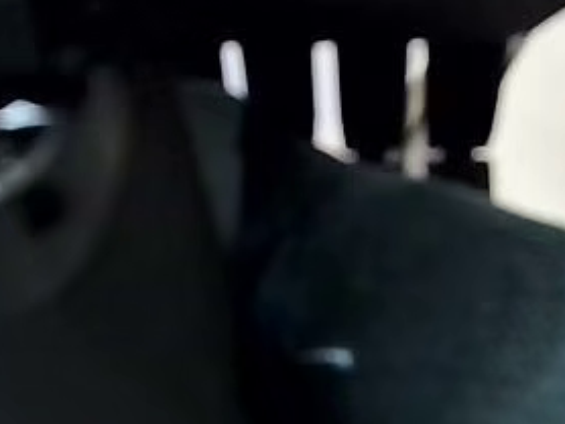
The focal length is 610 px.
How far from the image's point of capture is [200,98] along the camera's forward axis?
0.260ft

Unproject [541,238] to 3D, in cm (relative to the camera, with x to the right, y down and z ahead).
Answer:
(3.7, 0.4, 8.5)

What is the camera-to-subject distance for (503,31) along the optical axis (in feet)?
0.235

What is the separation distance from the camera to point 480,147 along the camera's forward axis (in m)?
0.114

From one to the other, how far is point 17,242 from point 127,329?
1.6 cm

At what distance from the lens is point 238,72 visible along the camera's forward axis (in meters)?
0.090

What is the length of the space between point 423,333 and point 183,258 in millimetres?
35

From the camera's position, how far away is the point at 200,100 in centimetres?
7.9

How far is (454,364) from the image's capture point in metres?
0.084

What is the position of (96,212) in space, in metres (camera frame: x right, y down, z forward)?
(-0.019, 0.000, 0.065)

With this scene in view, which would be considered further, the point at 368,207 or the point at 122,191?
the point at 368,207

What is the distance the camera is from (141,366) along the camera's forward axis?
2.90 inches

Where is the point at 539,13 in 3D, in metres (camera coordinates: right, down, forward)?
(0.030, -0.023, 0.067)

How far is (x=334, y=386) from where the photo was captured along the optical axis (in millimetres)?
89

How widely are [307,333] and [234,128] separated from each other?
3.1cm

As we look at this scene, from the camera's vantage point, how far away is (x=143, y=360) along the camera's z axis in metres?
0.073

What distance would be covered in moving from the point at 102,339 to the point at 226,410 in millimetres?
21

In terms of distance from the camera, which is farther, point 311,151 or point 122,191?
point 311,151

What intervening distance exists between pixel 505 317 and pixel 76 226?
0.185ft
